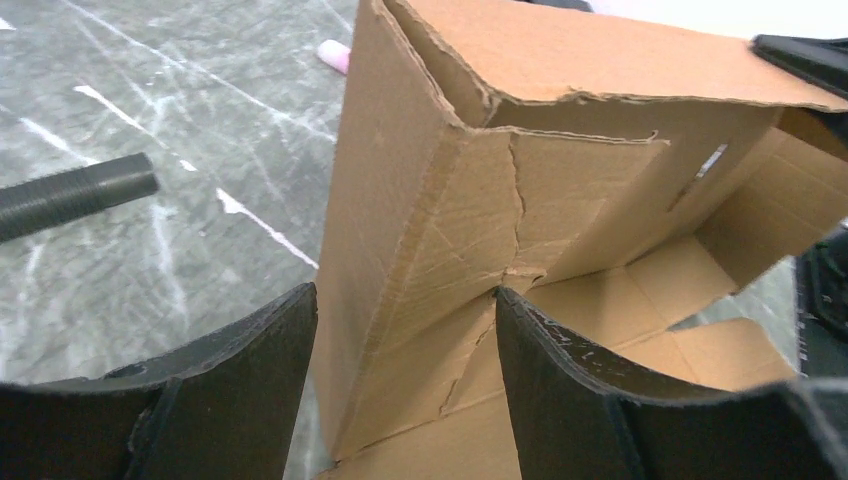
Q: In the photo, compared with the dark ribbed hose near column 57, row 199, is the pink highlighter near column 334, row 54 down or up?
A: Up
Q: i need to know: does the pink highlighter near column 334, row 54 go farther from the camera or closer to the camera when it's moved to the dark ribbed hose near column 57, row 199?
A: Closer
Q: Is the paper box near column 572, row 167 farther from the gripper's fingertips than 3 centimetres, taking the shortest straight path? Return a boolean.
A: True
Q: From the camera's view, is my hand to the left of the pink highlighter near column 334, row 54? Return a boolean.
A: False
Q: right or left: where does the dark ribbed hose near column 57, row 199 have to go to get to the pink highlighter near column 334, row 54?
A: Right
